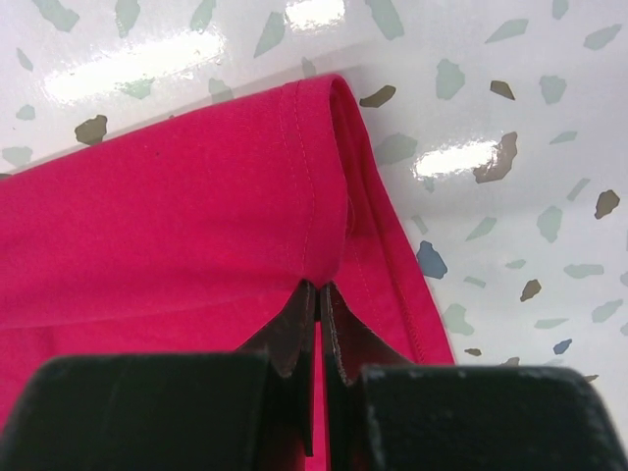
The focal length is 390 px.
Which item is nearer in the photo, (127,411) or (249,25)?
(127,411)

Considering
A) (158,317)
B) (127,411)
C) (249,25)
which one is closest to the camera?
(127,411)

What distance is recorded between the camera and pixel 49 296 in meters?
0.195

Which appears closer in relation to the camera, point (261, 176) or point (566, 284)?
point (261, 176)

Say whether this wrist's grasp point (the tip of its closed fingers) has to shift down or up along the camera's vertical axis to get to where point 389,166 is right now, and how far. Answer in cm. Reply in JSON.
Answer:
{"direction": "up", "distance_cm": 4.9}

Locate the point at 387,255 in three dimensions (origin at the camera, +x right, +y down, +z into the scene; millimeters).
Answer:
(29, 6, 175)

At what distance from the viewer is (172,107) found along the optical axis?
160 millimetres

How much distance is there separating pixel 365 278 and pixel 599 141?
10.7 cm

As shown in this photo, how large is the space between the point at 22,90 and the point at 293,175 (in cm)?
12.6

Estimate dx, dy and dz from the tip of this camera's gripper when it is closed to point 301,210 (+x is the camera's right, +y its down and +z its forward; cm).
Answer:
(-0.7, -3.0, 0.5)

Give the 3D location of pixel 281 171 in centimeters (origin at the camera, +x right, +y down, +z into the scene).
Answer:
(-1.6, -2.8, 15.2)

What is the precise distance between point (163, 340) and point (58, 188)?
3.88 inches

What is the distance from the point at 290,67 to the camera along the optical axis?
0.479ft

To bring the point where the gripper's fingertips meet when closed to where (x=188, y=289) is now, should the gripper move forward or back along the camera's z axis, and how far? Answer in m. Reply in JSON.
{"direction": "forward", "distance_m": 0.032}

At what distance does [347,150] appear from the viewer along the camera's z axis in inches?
5.97

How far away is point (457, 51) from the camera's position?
0.136m

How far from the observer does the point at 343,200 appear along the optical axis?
146 mm

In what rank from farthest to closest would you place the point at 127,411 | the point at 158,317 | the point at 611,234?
the point at 158,317
the point at 611,234
the point at 127,411

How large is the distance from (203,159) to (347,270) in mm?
79

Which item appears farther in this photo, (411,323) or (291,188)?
(411,323)

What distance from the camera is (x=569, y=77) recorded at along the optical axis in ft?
0.444

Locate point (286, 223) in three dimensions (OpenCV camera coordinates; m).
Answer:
(-0.015, -0.007, 0.158)

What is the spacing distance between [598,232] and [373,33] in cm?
12.4

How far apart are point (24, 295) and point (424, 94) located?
0.216 m

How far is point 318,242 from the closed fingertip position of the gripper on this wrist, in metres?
0.018

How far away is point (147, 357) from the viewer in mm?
34

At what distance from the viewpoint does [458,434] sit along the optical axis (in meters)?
0.030
